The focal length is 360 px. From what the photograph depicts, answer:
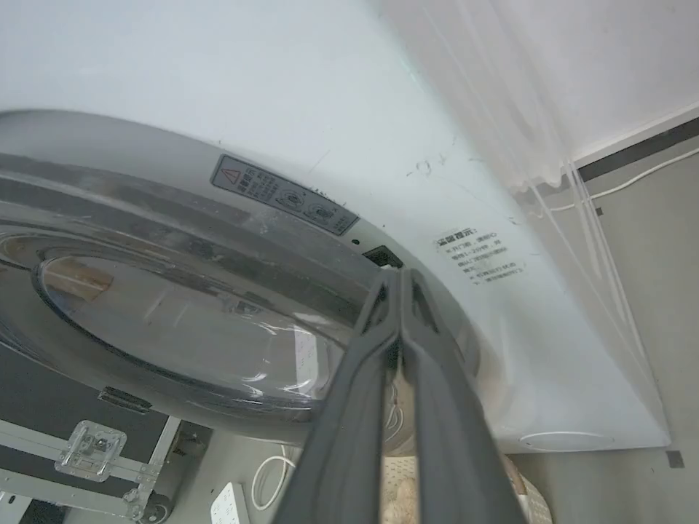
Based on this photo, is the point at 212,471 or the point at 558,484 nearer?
the point at 558,484

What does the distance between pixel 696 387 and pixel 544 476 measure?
0.25 meters

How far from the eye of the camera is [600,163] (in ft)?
2.29

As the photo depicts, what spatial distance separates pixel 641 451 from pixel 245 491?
952 millimetres

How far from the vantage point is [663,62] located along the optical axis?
514mm

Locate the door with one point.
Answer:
(147,219)

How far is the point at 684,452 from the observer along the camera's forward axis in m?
0.40

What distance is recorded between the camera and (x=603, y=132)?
0.64 metres

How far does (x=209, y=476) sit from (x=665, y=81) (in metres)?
1.55

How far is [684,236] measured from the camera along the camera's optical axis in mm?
535

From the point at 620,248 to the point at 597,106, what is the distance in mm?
267

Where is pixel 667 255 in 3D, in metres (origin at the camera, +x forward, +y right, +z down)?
(0.538, 0.536, -0.012)

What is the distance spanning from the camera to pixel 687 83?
52.5 centimetres

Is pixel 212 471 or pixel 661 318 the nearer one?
pixel 661 318

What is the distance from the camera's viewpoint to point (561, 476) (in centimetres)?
48.7

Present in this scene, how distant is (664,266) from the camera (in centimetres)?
53.4

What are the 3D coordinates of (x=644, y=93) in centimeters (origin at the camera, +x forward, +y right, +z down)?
(56.1, 51.8, -29.9)
